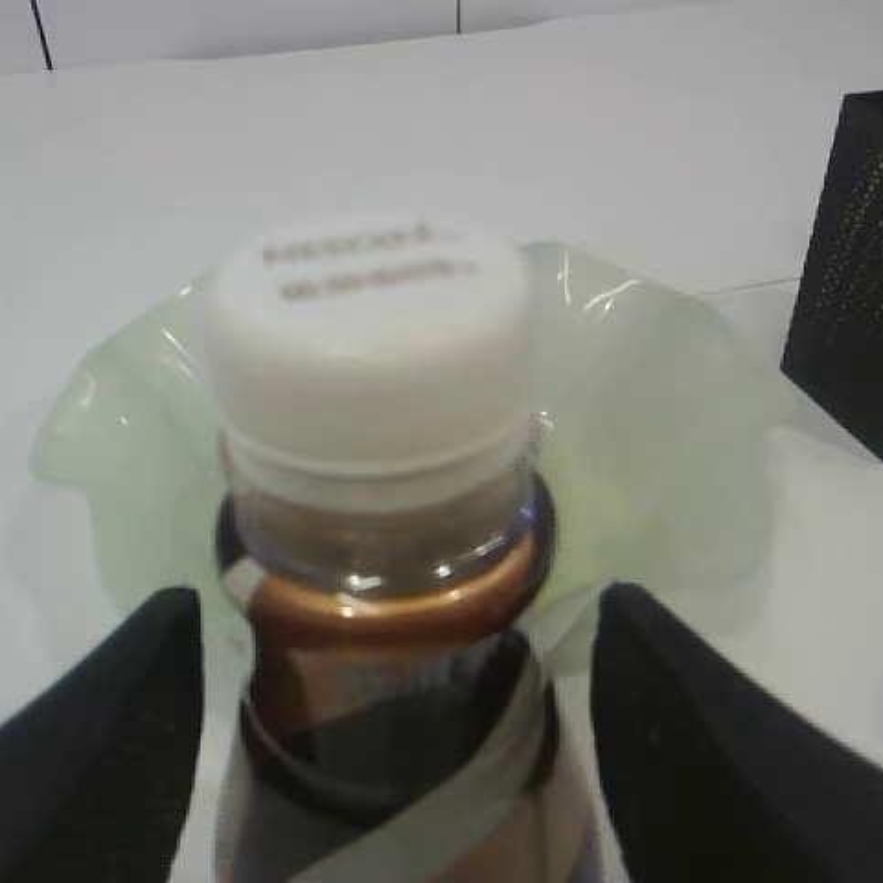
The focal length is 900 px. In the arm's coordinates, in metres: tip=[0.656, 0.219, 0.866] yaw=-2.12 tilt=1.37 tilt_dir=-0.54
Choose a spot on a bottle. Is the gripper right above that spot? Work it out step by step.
Bottle: pixel (403, 753)
Where the gripper would land: (400, 650)
Error right in the picture: about 0.000 m
Error up in the picture: about -0.023 m
Picture right, in the arm's axes = (cos(yaw), sin(yaw)) = (cos(-2.12), sin(-2.12)) = (-0.522, -0.853)
Picture up, in the arm's axes = (-sin(yaw), cos(yaw)) = (0.853, -0.522)
Move = error right * picture right + error up * picture up = 0.000 * (-0.522, -0.853) + (-0.023) * (0.853, -0.522) = (-0.020, 0.012) m
Target = tip + move = (0.656, 0.219) + (-0.020, 0.012) = (0.636, 0.231) m
Length of the move = sqrt((-0.020)^2 + 0.012^2) = 0.023 m
Lined up (within 0.02 m)? 0.023 >= 0.02, so no
